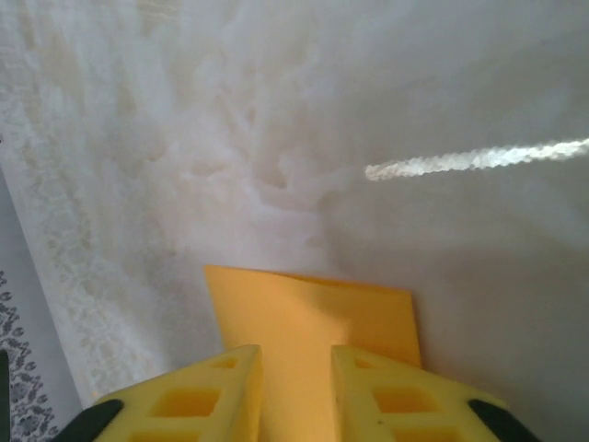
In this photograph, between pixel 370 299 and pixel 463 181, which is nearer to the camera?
pixel 463 181

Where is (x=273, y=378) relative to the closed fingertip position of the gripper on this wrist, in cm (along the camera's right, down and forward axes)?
(-0.8, 2.1, 4.0)

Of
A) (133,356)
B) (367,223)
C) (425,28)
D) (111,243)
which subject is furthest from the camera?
(133,356)

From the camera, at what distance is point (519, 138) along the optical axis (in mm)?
61

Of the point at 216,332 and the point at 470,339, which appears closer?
the point at 470,339

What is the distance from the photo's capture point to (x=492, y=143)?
6.4cm

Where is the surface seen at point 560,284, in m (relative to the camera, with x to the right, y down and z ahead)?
(0.046, 0.010, 0.062)

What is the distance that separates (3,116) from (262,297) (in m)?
0.412

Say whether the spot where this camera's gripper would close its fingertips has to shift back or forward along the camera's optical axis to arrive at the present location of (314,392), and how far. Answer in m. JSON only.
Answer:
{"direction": "forward", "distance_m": 0.025}

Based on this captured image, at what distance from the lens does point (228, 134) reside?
0.379ft

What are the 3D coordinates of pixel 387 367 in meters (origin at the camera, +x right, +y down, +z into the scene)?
(0.019, 0.030, 0.075)

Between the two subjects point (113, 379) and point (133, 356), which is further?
point (113, 379)

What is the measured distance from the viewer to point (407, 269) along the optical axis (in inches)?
3.26

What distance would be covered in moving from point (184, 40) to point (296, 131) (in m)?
0.057

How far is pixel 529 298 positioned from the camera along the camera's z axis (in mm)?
66

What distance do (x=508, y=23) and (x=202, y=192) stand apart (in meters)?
0.106

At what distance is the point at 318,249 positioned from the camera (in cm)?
10.1

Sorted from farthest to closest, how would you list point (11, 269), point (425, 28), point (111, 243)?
1. point (11, 269)
2. point (111, 243)
3. point (425, 28)

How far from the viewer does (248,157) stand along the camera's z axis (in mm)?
111

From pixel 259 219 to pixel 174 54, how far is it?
2.59 inches

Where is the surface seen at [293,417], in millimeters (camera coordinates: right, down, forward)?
(-1, 70, 132)

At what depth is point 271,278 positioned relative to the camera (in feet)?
0.390

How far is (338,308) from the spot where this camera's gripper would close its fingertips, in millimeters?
18

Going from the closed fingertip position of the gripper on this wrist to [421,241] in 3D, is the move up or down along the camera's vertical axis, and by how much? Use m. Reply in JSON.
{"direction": "up", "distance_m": 0.032}

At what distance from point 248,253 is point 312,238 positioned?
3.2cm

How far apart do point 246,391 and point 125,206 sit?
0.155 m

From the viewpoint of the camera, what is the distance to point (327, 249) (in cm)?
9.8
